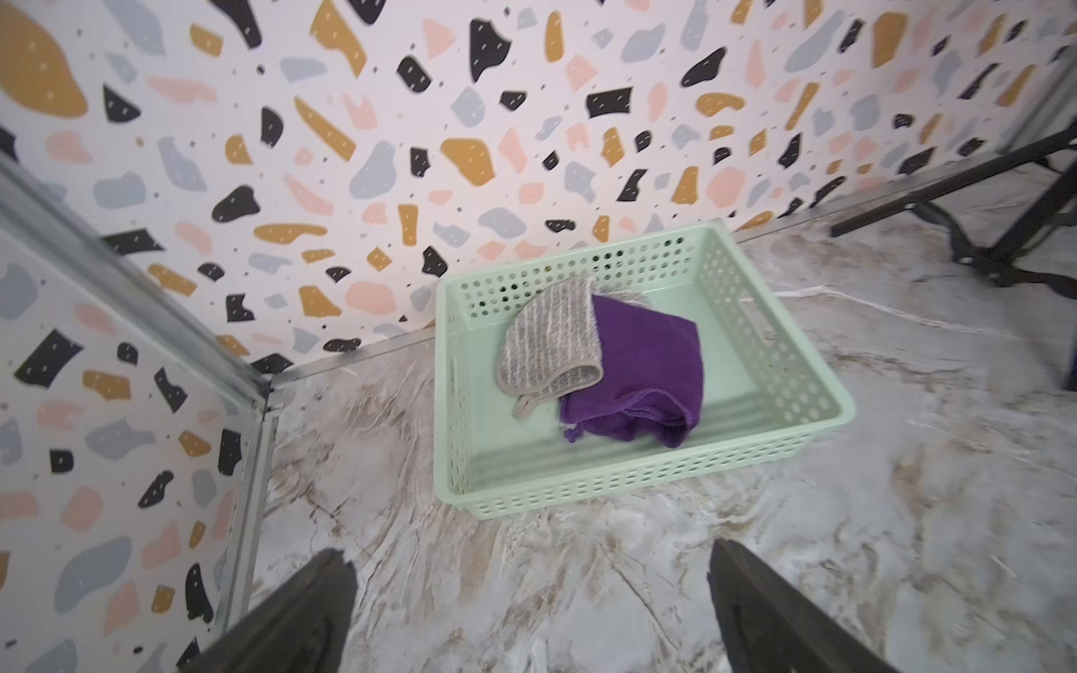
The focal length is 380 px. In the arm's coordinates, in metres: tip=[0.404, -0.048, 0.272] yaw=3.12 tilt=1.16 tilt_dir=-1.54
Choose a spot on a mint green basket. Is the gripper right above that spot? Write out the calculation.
Mint green basket: pixel (510, 466)
Going straight down, the gripper lands at: (573, 640)
Gap right in the picture ≈ -0.054 m
Gap up in the picture ≈ 0.134 m
Picture right, in the arm's axes = (cos(yaw), sin(yaw)) = (cos(3.12), sin(3.12)) = (-1.000, 0.022)
Picture up, in the arm's axes = (-sin(yaw), cos(yaw)) = (-0.022, -1.000)
Move = gap right * picture right + gap up * picture up = -0.054 * (-1.000, 0.022) + 0.134 * (-0.022, -1.000) = (0.051, -0.135) m
Goal = tip + move = (0.404, -0.048) + (0.051, -0.135) = (0.455, -0.183) m
Distance to move = sqrt(0.051^2 + (-0.135)^2) = 0.144 m
Lined up (within 0.02 m)? 0.144 >= 0.02, so no
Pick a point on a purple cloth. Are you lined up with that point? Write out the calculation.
Purple cloth: pixel (645, 398)
Going straight down, the gripper lands at: (573, 640)
Gap right in the picture ≈ 0.084 m
Gap up in the picture ≈ 0.177 m
Picture right, in the arm's axes = (cos(yaw), sin(yaw)) = (cos(3.12), sin(3.12)) = (-1.000, 0.022)
Picture up, in the arm's axes = (-sin(yaw), cos(yaw)) = (-0.022, -1.000)
Move = gap right * picture right + gap up * picture up = 0.084 * (-1.000, 0.022) + 0.177 * (-0.022, -1.000) = (-0.088, -0.175) m
Goal = tip + move = (0.404, -0.048) + (-0.088, -0.175) = (0.316, -0.223) m
Distance to move = sqrt((-0.088)^2 + (-0.175)^2) = 0.196 m
Lined up (within 0.02 m)? 0.196 >= 0.02, so no
